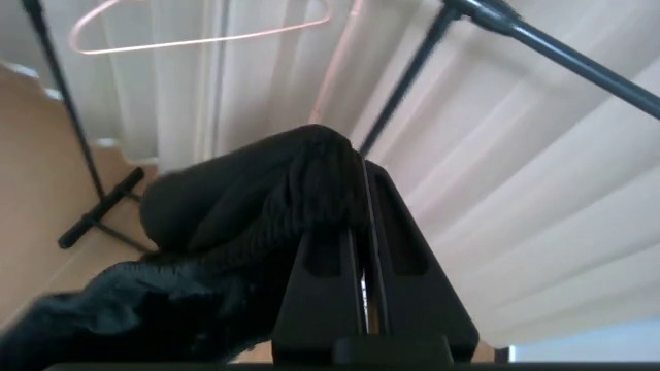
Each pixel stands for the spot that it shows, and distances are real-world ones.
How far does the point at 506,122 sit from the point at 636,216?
384mm

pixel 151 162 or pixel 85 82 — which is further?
pixel 151 162

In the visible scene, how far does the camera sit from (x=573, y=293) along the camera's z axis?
103.3cm

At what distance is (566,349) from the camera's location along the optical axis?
117.0 cm

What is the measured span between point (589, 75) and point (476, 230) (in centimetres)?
62.0

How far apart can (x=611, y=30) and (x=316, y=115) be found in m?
0.647

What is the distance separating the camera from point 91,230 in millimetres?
1234

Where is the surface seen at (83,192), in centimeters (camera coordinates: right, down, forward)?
(-96.5, 2.8, 130.5)

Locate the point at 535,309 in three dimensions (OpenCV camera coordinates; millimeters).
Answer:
(730, 440, 1172)

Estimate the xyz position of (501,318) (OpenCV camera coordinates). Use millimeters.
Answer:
(673, 521, 1295)

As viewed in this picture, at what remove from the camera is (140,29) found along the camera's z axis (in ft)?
3.071

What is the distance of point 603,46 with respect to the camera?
1.837 feet

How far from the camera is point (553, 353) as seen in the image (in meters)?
1.212

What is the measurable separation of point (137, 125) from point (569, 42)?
1.338m

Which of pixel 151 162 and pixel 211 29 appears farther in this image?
pixel 151 162

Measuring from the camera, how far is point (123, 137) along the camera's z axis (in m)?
1.413

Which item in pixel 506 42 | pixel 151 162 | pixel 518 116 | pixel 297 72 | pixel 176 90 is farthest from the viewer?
pixel 151 162

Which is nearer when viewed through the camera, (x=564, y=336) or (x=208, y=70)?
(x=208, y=70)

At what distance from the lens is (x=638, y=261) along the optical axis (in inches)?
33.47

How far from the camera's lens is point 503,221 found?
3.044ft

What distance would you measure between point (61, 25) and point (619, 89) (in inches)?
55.60

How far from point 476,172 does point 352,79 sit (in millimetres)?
394

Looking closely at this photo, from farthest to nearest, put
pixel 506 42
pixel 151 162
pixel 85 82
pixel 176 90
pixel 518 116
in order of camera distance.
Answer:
pixel 151 162, pixel 85 82, pixel 176 90, pixel 518 116, pixel 506 42
